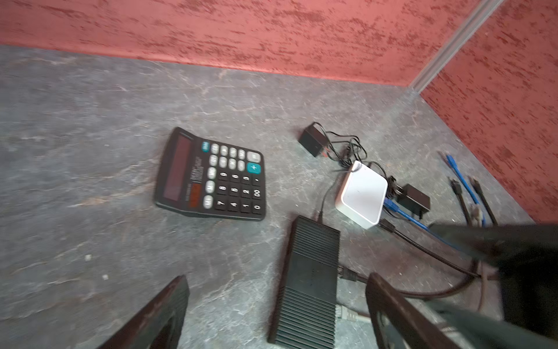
The width of the calculator is 14.5 centimetres.
As the crow flies, the white box located at (359,200) to the black ribbed box located at (303,325) is 19.6 centimetres.
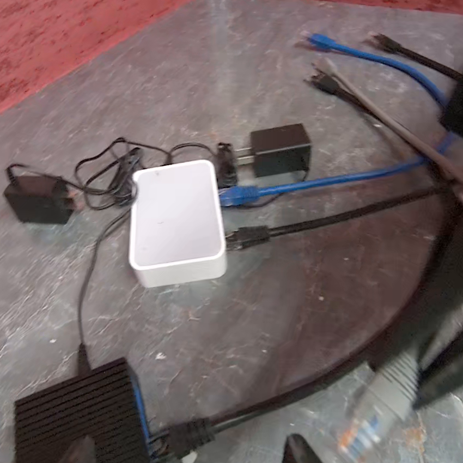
The width of the white box is 7.0 centimetres.
